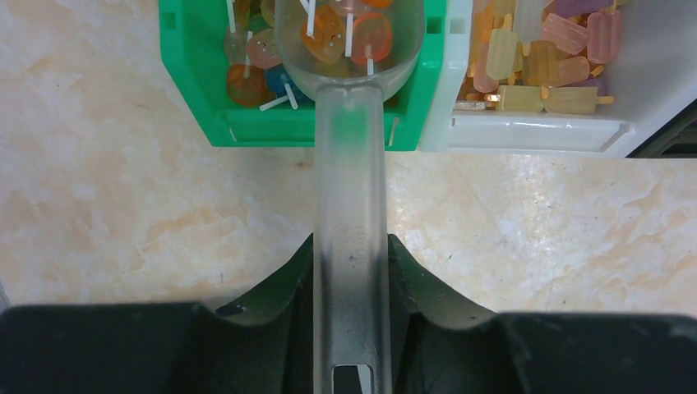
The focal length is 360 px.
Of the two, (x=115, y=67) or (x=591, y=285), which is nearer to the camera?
(x=115, y=67)

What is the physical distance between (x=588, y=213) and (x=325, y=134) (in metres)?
0.21

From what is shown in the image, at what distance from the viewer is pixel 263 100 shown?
20.1 centimetres

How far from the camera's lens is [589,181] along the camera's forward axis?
9.38 inches

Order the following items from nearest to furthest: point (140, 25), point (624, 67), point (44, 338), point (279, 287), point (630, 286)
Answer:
1. point (44, 338)
2. point (279, 287)
3. point (624, 67)
4. point (140, 25)
5. point (630, 286)

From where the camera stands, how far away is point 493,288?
25.4 centimetres

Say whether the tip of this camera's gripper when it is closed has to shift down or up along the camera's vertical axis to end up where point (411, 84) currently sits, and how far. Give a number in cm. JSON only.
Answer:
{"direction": "up", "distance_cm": 7.0}

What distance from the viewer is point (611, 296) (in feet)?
0.83

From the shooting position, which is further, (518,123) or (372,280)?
(518,123)

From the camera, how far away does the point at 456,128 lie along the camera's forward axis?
19.0cm

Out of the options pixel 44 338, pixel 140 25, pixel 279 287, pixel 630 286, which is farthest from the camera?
pixel 630 286

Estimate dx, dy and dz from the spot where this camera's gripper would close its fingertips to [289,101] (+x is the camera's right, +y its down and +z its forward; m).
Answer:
(-0.036, -0.072, 0.047)

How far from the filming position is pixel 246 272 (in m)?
0.26

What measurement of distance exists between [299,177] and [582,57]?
7.29 inches

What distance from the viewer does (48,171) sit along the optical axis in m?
0.24

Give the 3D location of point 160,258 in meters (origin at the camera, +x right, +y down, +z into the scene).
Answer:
(-0.139, 0.045, 0.254)

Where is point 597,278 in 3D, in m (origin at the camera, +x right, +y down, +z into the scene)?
(0.174, 0.058, 0.251)

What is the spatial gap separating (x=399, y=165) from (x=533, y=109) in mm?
86

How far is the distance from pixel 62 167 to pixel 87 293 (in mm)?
94

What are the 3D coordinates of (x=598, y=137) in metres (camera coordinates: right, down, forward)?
(0.136, -0.033, 0.195)

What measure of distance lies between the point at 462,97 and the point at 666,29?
0.09 meters

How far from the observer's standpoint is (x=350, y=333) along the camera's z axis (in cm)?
10.8

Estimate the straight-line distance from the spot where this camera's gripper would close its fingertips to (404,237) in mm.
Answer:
105

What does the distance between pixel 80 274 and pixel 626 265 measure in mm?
395

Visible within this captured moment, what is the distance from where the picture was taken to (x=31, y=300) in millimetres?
262

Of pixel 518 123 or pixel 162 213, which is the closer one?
pixel 518 123

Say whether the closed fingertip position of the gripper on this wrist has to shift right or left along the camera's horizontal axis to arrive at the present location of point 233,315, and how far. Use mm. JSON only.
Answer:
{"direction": "left", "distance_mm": 23}
